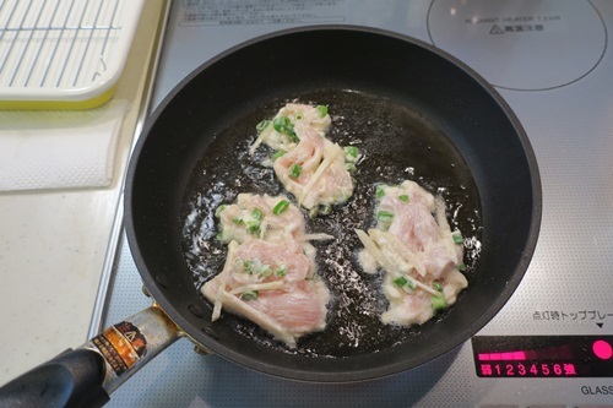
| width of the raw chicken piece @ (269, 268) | 8.3 centimeters. |
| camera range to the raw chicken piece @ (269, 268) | 36.1 centimeters. |
